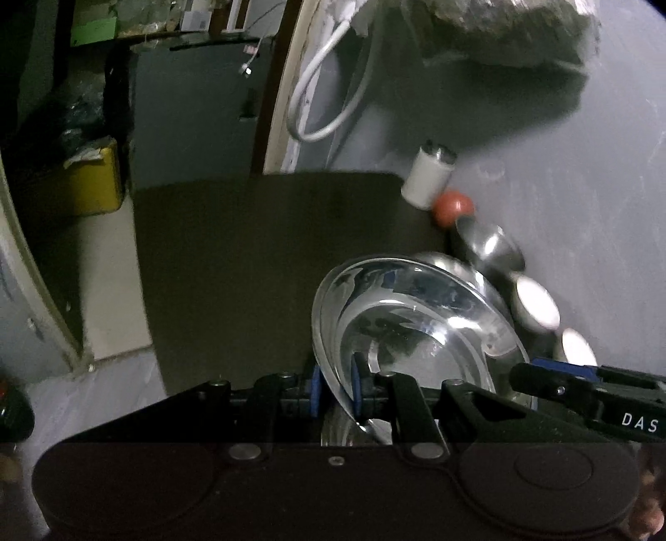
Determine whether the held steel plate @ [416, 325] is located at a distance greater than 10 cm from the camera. Yes.
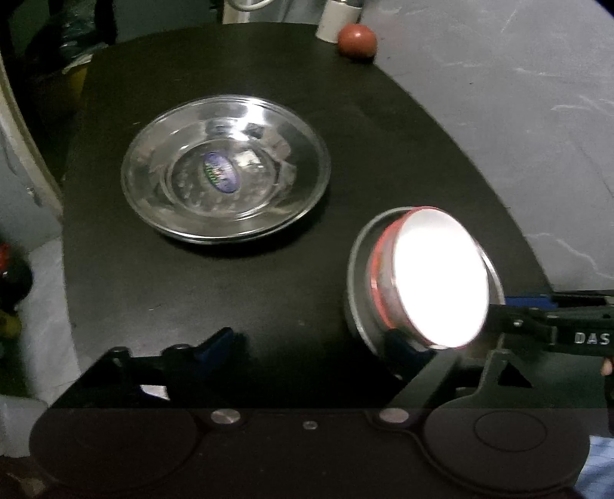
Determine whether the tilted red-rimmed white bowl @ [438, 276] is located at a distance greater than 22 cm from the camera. No.
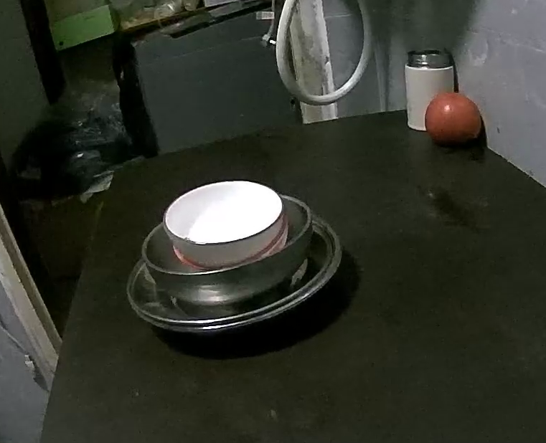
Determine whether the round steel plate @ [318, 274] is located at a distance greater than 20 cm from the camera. Yes.
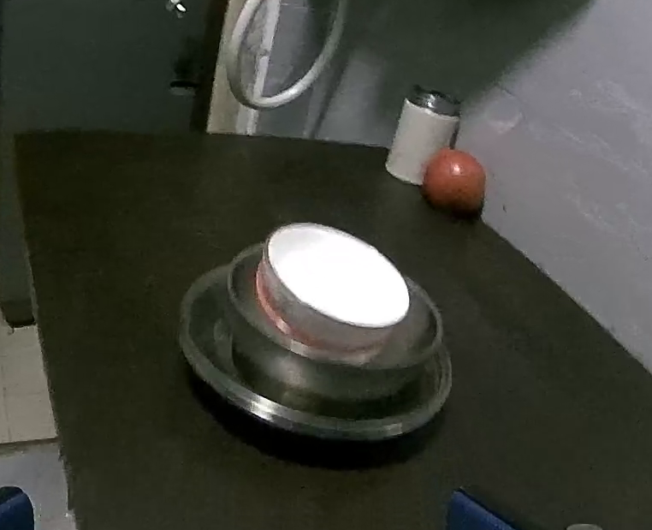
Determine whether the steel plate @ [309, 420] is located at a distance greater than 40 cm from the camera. No.
